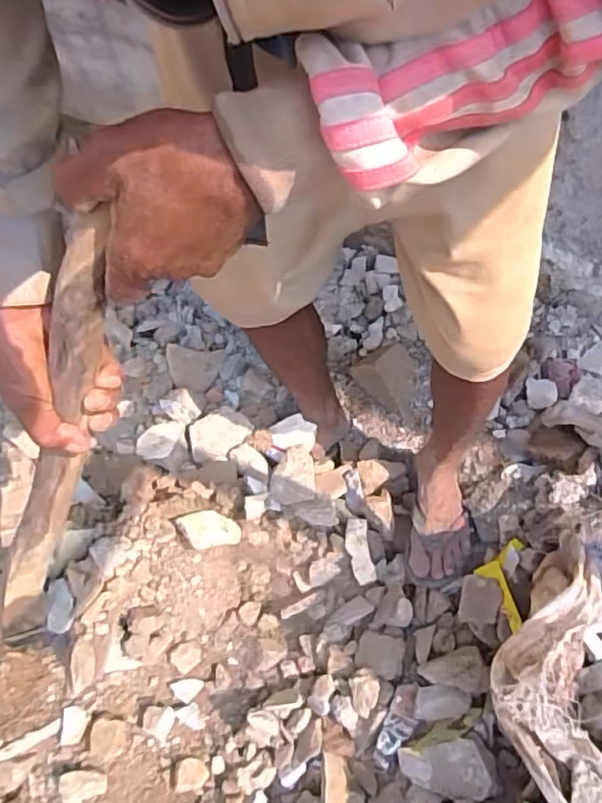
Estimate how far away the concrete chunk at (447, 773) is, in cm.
76.4
